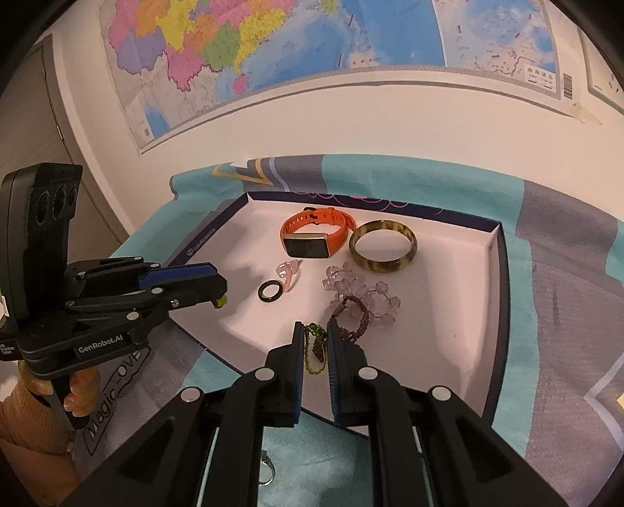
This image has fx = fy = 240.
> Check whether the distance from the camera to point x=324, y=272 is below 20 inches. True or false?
true
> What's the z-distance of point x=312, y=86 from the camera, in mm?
234 millimeters
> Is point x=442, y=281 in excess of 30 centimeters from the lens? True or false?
false
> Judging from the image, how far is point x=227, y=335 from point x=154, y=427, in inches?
5.6 inches
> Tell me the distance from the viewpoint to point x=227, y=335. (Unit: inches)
7.3 inches
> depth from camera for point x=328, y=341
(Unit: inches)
4.1 inches
